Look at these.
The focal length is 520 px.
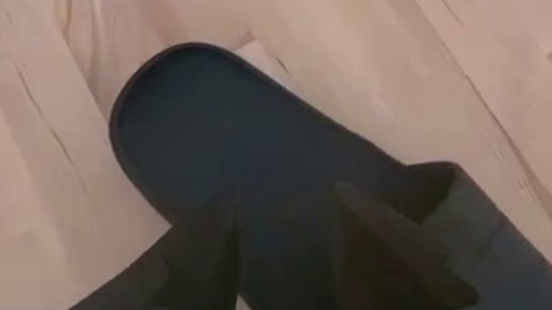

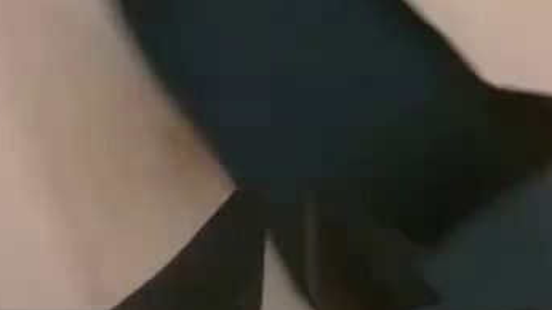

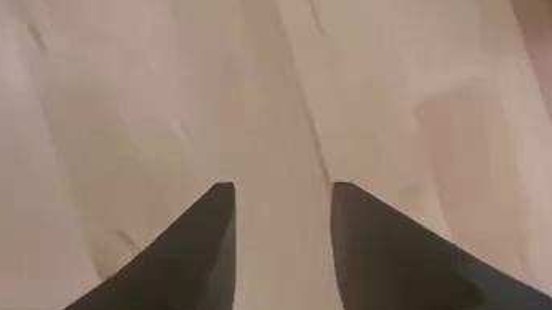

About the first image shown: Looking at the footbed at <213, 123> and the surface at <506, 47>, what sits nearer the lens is the footbed at <213, 123>.
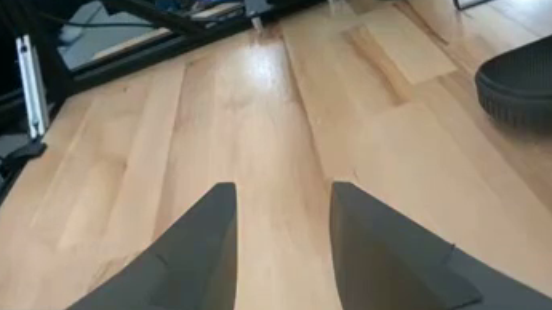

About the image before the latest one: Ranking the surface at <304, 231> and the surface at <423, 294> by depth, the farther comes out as the surface at <304, 231>.
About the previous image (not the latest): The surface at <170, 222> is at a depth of 0.19 m.
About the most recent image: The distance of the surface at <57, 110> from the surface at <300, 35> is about 0.37 m.
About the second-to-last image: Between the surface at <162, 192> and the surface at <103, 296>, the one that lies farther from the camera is the surface at <162, 192>.
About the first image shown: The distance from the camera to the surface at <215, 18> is 0.29 m.
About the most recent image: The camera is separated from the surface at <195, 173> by 0.46 m.
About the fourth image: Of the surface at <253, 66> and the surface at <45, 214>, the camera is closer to the surface at <45, 214>.
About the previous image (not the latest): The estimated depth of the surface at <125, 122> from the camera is 0.18 m.
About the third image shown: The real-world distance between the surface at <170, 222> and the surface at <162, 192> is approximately 0.01 m.
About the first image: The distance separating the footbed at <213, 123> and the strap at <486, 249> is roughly 0.13 m.
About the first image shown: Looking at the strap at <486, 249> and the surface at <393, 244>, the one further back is the strap at <486, 249>.
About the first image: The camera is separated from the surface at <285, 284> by 0.24 m.
